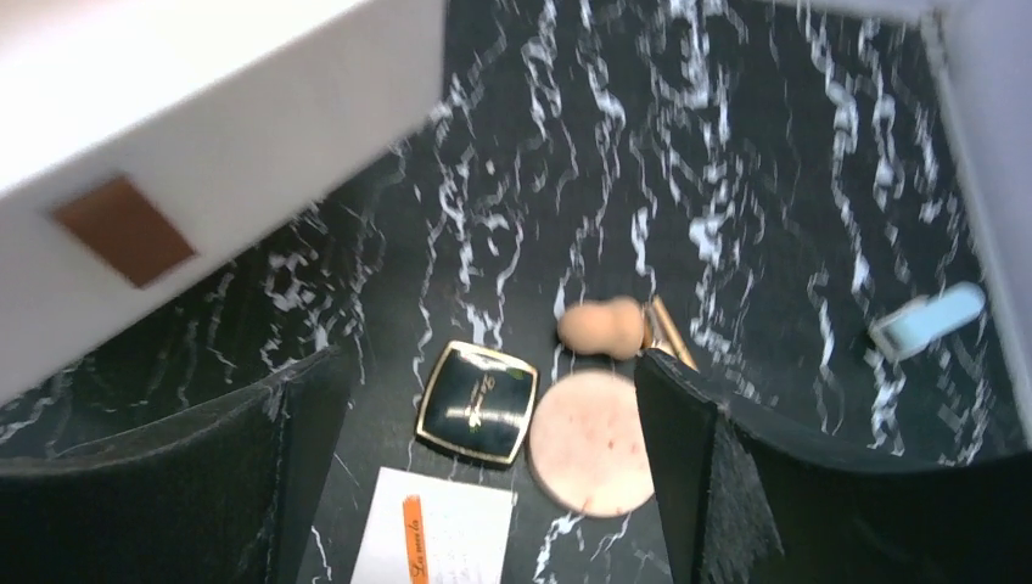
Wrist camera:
width (the brown handle) - 2.1 centimeters.
the brown handle z-depth - 14.5 centimeters.
